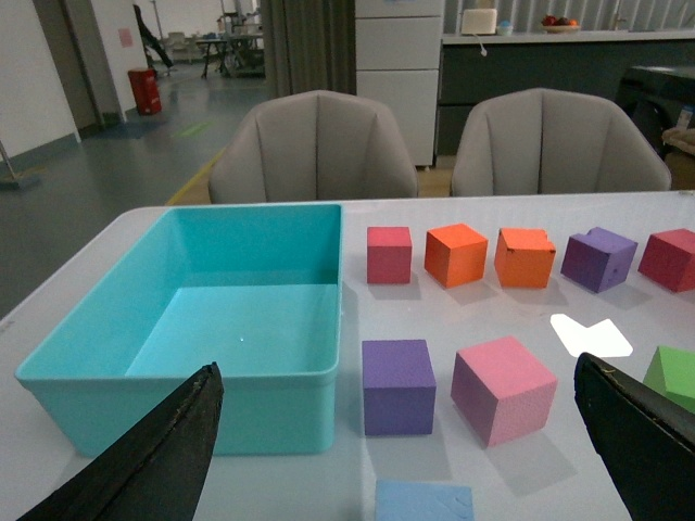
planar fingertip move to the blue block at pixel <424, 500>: right: 39 mm and down: 190 mm
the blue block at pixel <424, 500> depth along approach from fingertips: 81 mm
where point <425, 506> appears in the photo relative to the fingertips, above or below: below
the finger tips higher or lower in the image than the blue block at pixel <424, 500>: higher
